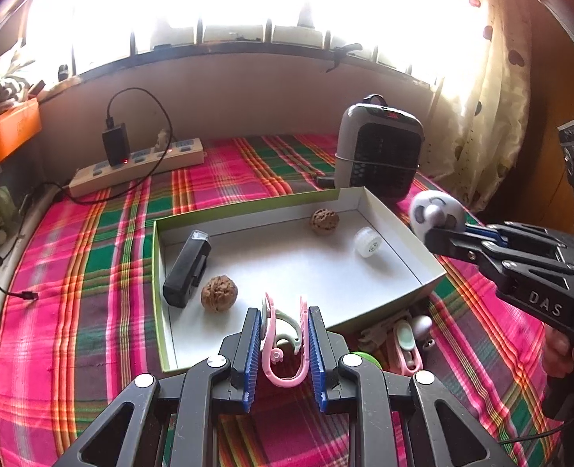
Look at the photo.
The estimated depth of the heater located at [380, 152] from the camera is 27.2 centimetres.
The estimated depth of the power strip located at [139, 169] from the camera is 33.2 centimetres.
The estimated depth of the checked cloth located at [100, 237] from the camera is 22.8 centimetres.
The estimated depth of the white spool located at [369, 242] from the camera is 22.5 centimetres.
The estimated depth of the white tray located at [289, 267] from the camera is 22.0 centimetres.
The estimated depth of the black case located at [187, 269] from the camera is 17.4 centimetres.
